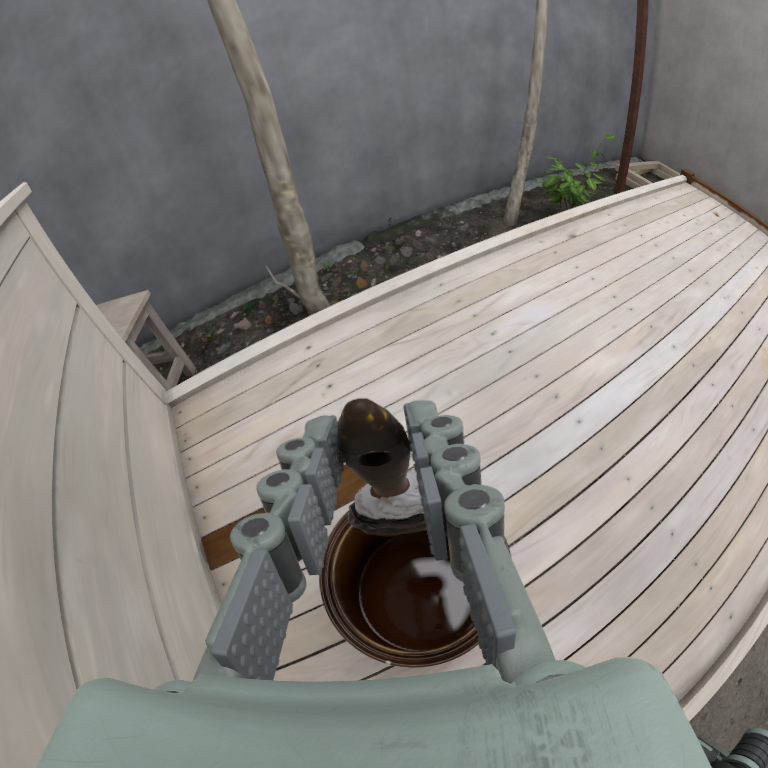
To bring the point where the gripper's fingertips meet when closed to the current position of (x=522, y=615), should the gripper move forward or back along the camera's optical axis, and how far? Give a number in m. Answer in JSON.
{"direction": "back", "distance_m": 0.091}

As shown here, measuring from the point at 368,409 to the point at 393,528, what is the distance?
6.15 inches

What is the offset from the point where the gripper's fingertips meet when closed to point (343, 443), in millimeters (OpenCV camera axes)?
(-11, -5, -7)

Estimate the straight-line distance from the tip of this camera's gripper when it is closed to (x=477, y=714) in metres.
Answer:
0.12

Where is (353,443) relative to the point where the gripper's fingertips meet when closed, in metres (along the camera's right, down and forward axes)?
(-0.007, -0.005, -0.010)

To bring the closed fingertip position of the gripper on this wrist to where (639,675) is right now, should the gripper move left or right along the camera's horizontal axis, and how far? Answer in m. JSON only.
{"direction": "right", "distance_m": 0.032}

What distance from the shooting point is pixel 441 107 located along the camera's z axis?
147.1cm

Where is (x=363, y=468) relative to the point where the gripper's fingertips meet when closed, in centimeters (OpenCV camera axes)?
(-0.4, 0.8, 1.0)

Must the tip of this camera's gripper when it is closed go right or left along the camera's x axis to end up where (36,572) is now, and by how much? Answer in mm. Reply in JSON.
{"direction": "left", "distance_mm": 268}

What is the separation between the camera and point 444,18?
1.12 m

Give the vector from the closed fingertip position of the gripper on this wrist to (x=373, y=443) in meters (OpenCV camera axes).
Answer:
(0.000, -0.005, -0.009)

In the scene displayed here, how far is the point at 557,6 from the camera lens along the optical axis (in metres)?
1.18

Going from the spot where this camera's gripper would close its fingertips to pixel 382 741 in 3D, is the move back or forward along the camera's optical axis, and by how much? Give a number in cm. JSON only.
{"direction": "back", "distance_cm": 11.9}

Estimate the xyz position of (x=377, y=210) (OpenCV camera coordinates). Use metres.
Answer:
(-0.032, -0.847, 1.751)

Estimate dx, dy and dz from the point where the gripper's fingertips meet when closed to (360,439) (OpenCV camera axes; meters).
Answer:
(-0.004, -0.007, -0.013)

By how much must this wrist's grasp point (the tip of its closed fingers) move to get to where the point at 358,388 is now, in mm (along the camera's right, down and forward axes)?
(-40, -19, 513)

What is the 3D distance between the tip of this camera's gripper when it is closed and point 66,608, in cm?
30.1

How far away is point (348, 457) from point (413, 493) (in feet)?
0.23

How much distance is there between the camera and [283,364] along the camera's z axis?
0.72 m

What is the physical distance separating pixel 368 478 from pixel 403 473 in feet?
0.05
